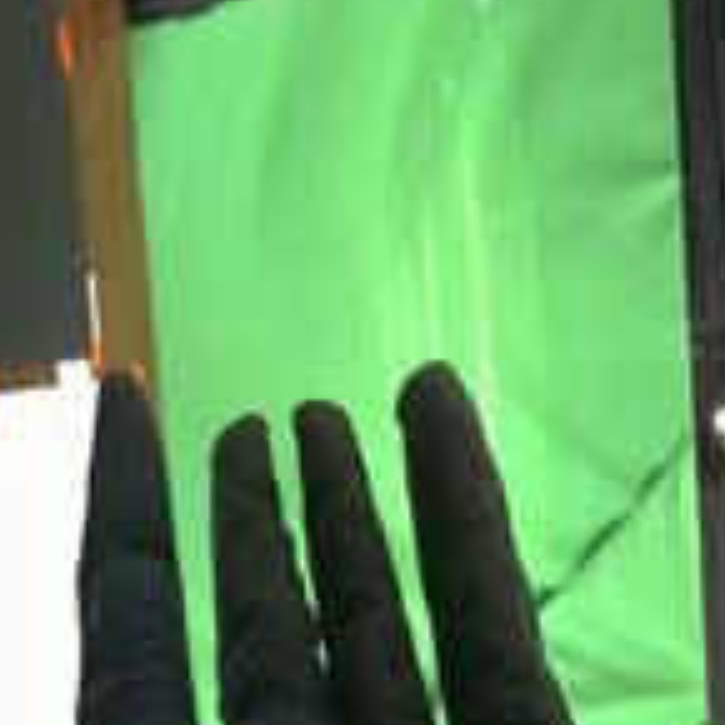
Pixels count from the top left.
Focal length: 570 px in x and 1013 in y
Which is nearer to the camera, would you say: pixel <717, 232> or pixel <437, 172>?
Pixel <437, 172>

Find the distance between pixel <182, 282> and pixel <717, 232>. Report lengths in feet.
8.4 feet

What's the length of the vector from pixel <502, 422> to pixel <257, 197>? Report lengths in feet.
2.1 feet

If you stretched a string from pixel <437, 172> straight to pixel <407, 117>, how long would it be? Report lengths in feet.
0.3 feet

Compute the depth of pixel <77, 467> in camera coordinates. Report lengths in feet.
1.0 feet

